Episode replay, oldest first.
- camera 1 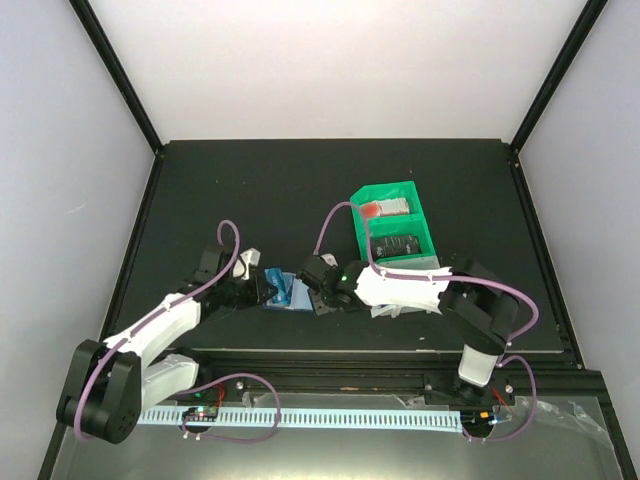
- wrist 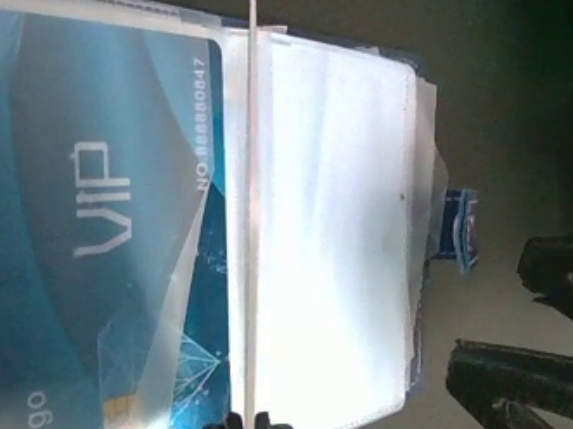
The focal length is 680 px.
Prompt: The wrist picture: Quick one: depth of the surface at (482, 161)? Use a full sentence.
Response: The depth of the surface at (482, 161) is 24.0 centimetres.

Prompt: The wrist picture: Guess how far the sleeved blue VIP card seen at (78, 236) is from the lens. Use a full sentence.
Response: The camera sees the sleeved blue VIP card seen at (78, 236) at a depth of 11.8 centimetres.

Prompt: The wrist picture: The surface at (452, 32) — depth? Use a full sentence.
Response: Along the camera's viewing axis, the surface at (452, 32) is 22.4 centimetres out.

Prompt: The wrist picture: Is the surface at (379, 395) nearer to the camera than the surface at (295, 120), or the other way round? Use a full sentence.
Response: Checking the surface at (295, 120) against the surface at (379, 395), the one with less depth is the surface at (295, 120).

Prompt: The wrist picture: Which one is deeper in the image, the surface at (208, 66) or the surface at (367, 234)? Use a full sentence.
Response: Of the surface at (367, 234) and the surface at (208, 66), the more remote from the camera is the surface at (367, 234).

